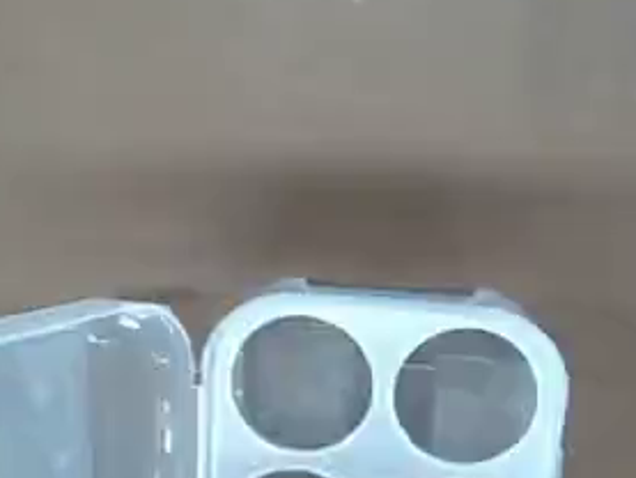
depth of the point at x=602, y=37:
26 cm
viewer distance to the four-cup tray @ x=389, y=414:
25 cm
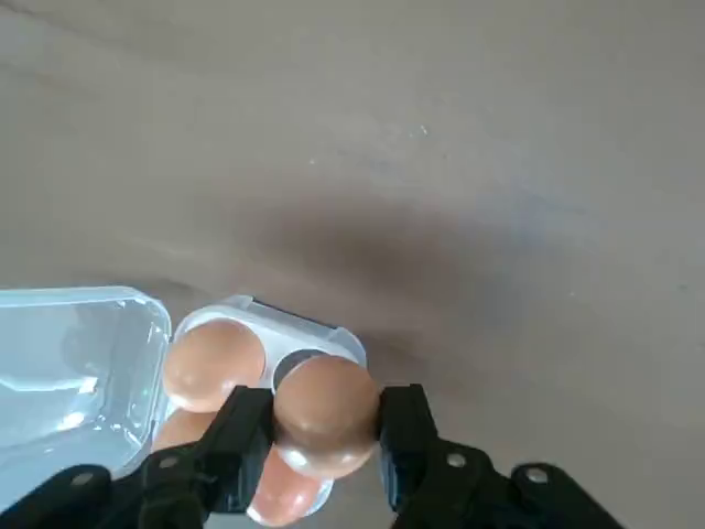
depth of the orange-brown egg @ x=322, y=411:
12 cm
viewer distance to the point at x=384, y=285:
24 cm
